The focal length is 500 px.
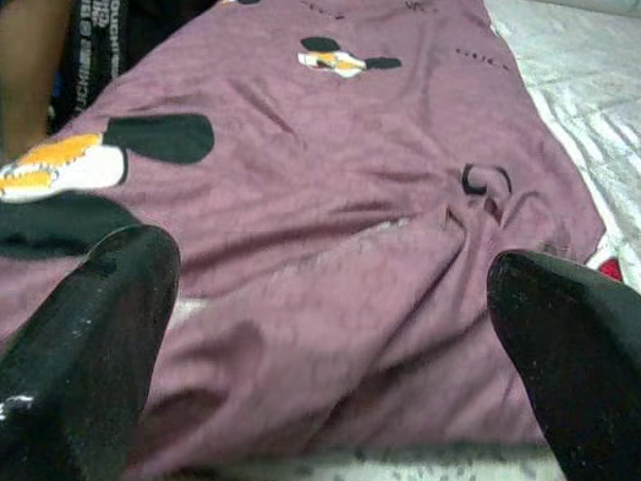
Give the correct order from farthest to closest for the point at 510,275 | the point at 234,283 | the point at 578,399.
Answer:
1. the point at 234,283
2. the point at 510,275
3. the point at 578,399

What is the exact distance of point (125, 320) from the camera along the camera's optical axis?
7.3 cm

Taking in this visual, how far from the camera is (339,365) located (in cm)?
19.3

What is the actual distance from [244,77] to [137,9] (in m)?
0.714

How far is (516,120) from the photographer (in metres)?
0.534

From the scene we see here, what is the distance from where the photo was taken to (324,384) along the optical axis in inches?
7.43

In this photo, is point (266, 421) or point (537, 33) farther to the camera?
point (537, 33)

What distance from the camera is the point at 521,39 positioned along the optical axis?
946mm

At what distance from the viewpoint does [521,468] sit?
245 mm

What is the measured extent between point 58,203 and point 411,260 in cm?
22.8

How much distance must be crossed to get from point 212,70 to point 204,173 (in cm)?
21.3

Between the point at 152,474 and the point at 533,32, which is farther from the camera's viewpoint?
the point at 533,32

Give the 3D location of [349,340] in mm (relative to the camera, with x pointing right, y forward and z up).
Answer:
(11, 198, -40)

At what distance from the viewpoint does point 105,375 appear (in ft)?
0.217

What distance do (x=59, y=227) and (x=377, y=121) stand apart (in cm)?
29.8

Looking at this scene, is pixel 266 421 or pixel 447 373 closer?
pixel 266 421

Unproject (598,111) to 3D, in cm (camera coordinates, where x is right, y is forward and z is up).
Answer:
(38.0, 68.5, 17.6)

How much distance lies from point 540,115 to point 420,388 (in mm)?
487

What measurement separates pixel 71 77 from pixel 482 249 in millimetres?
1111

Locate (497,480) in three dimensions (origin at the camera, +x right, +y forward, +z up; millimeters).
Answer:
(84, 240, -114)

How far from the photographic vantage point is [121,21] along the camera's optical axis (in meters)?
1.068

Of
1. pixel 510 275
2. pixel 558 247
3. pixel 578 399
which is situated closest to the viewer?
pixel 578 399

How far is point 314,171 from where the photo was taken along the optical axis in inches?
16.17
